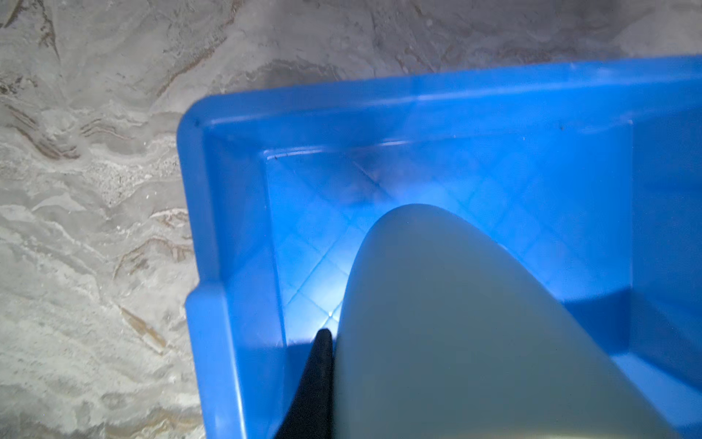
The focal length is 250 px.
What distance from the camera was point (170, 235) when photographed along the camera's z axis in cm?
20.0

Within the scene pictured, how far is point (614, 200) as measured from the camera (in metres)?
0.229

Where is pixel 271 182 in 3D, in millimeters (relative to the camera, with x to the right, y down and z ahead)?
(-59, -18, 198)

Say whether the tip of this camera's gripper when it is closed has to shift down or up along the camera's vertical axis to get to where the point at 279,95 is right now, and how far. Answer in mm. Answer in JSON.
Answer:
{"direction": "up", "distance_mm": 95}

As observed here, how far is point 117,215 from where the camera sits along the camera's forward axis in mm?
195

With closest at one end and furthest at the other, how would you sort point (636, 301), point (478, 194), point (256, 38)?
point (256, 38)
point (478, 194)
point (636, 301)

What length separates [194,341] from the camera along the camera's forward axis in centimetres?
11.3

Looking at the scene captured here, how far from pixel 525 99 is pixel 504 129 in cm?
8.7

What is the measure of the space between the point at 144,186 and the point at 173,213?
29 mm

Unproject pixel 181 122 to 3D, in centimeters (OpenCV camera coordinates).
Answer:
(-7.0, -3.3, 10.4)

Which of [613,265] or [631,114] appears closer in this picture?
[631,114]

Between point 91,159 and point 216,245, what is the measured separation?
0.167 metres

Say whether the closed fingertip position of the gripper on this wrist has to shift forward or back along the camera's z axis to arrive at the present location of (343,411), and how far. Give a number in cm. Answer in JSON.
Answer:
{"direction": "back", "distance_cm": 4.0}

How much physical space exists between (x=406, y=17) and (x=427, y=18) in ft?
0.059

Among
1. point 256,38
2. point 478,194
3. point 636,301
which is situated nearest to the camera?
point 256,38

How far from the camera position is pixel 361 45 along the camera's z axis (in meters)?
0.202

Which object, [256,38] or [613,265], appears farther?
[613,265]

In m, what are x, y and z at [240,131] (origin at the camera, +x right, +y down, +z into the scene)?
(-0.052, -0.035, 0.123)

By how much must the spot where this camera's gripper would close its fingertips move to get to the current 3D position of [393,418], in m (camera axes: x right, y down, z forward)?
(0.010, -0.012, -0.046)

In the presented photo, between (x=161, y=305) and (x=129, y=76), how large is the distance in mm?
172

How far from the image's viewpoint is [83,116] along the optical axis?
0.615 ft

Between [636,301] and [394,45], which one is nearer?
[394,45]

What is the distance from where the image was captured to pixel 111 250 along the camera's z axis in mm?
197

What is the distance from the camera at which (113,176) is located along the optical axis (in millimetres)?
193

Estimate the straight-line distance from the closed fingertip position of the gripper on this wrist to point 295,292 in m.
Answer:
0.122

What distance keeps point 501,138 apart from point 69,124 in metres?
0.348

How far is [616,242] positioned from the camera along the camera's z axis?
232mm
